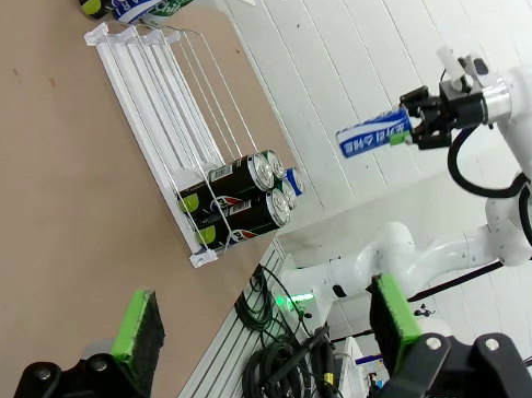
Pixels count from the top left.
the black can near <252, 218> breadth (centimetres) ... 5.3
